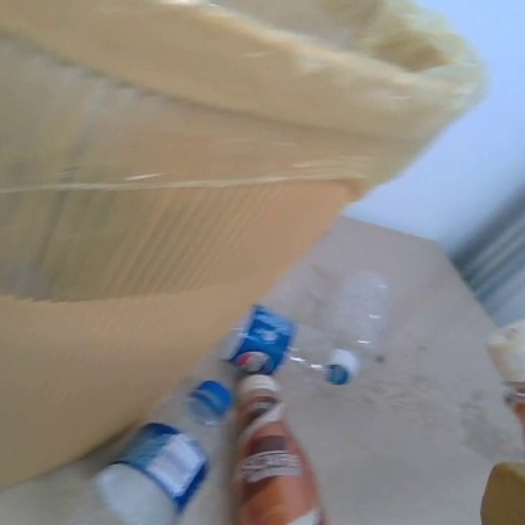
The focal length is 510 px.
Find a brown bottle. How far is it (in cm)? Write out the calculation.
Position in the image: (277, 492)
Opposite edges: (232, 482), (309, 461)
Size in pixels = √((309 - 232)² + (482 - 461)²) = 80 px
Real size ≈ 5.7 cm
Depth = focal length · real size / size in pixels = 510 · 5.7 / 80 = 36.3 cm
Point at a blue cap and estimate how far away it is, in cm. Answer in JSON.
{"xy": [339, 373], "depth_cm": 48.1}
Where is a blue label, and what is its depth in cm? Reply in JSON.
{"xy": [167, 461], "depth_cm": 31.2}
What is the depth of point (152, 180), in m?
0.133
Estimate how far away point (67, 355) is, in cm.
19.7
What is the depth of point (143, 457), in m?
0.309
